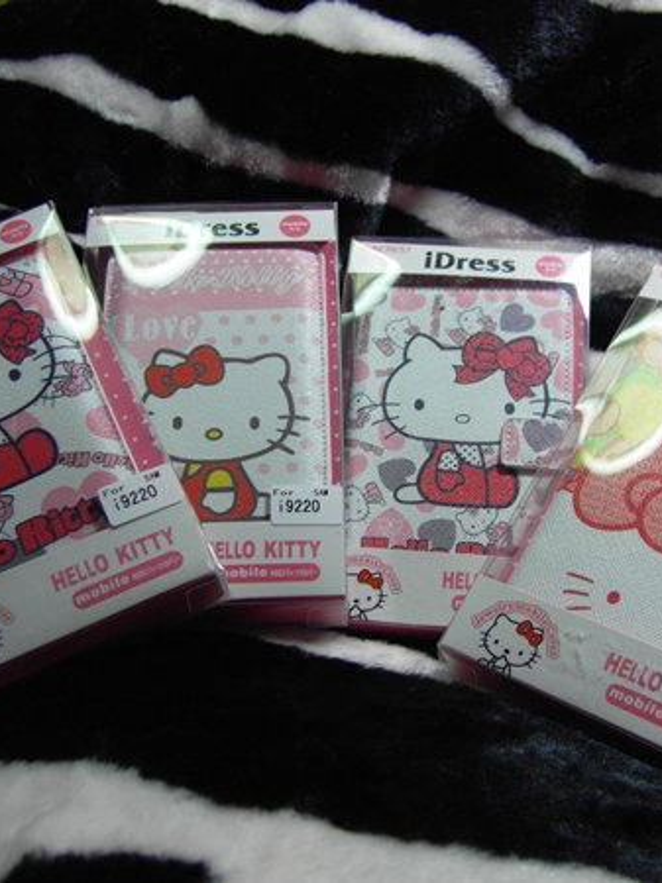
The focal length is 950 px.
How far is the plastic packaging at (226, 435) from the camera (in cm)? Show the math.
Edges: (229, 206), (239, 615)
Actual span: about 16.2 cm
Span in pixels = sqrt((239 - 229)^2 + (615 - 206)^2) = 409 px
Depth = focal length * actual span / span in pixels = 950 * 16.2 / 409 = 37.6 cm
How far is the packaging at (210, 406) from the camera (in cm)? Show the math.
Edges: (229, 206), (239, 615)
Actual span: about 16.2 cm
Span in pixels = sqrt((239 - 229)^2 + (615 - 206)^2) = 409 px
Depth = focal length * actual span / span in pixels = 950 * 16.2 / 409 = 37.6 cm
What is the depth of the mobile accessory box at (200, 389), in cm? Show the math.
Edges: (227, 206), (237, 614)
Actual span: about 16.1 cm
Span in pixels = sqrt((237 - 227)^2 + (614 - 206)^2) = 408 px
Depth = focal length * actual span / span in pixels = 950 * 16.1 / 408 = 37.5 cm
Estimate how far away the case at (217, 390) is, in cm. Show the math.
Edges: (233, 204), (243, 618)
Actual span: about 16.4 cm
Span in pixels = sqrt((243 - 233)^2 + (618 - 204)^2) = 414 px
Depth = focal length * actual span / span in pixels = 950 * 16.4 / 414 = 37.6 cm
